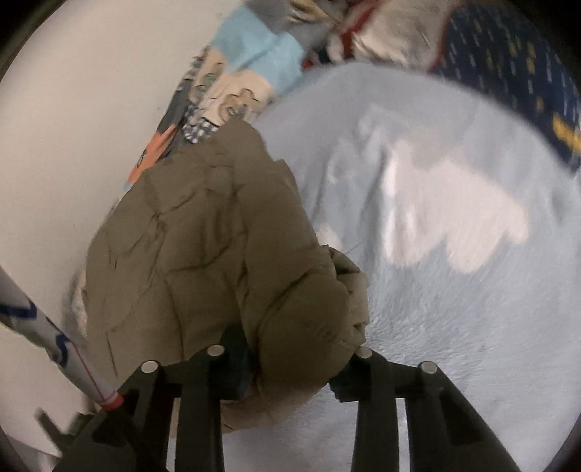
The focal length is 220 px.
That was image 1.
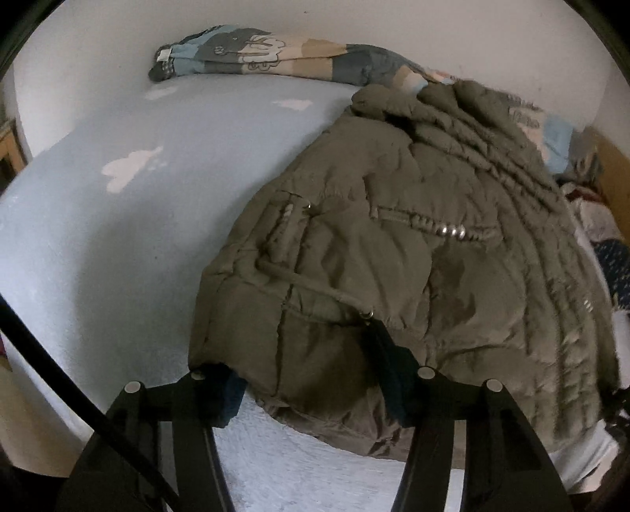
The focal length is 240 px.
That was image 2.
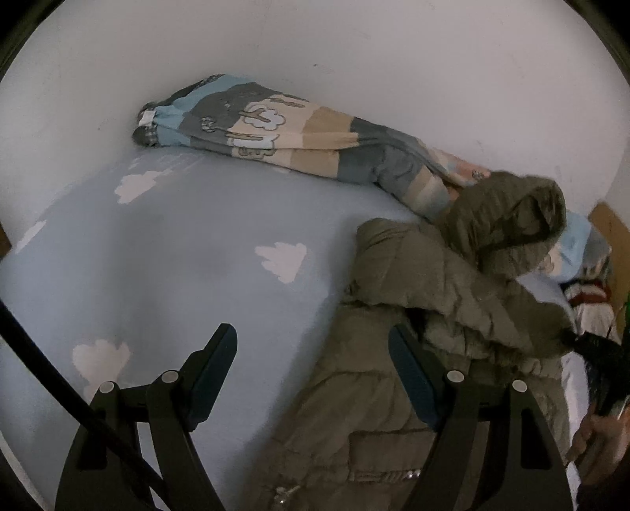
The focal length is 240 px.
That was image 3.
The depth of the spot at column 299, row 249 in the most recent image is 14.6 inches.
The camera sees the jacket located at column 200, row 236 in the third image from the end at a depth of 6.1 inches.
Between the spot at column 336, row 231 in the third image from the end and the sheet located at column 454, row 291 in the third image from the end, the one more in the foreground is the sheet located at column 454, row 291 in the third image from the end.
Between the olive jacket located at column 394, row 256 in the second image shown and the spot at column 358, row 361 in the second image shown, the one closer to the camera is the spot at column 358, row 361 in the second image shown.
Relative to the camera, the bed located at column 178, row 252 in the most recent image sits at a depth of 12.3 inches.
